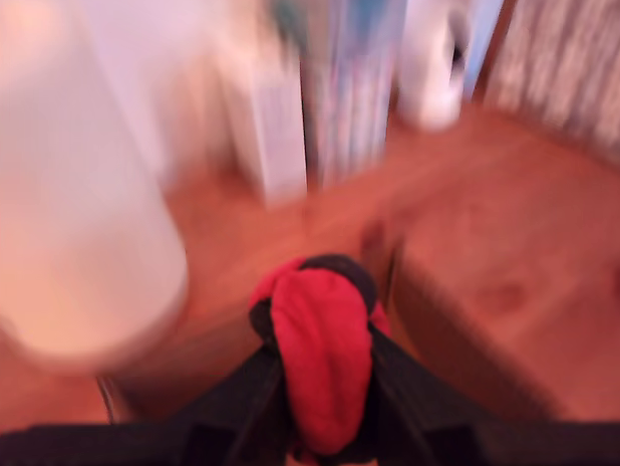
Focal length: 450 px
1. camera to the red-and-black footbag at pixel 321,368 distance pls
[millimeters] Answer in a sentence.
Seen from the camera, the red-and-black footbag at pixel 321,368 lies at a depth of 89 millimeters.
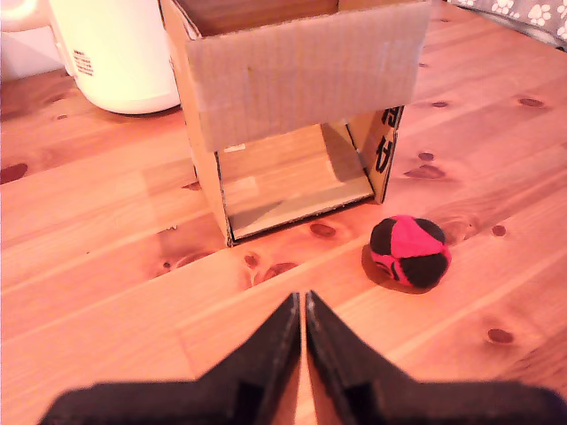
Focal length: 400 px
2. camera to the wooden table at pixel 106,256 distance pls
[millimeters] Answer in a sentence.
Seen from the camera, the wooden table at pixel 106,256 lies at a depth of 337 millimeters.
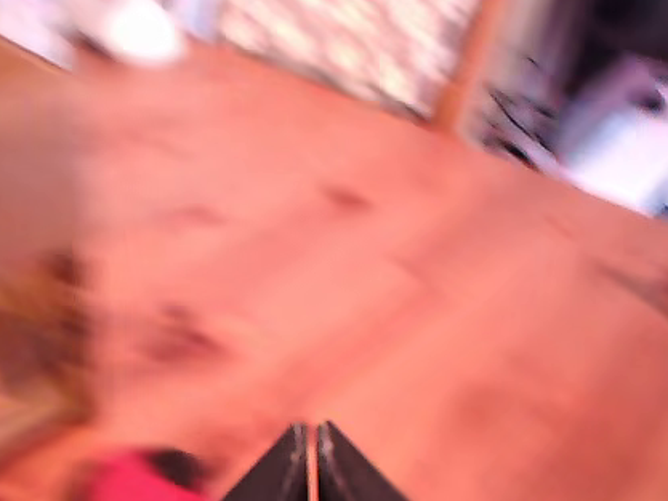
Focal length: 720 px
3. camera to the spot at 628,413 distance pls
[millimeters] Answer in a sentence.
Seen from the camera, the spot at 628,413 lies at a depth of 388 millimeters.
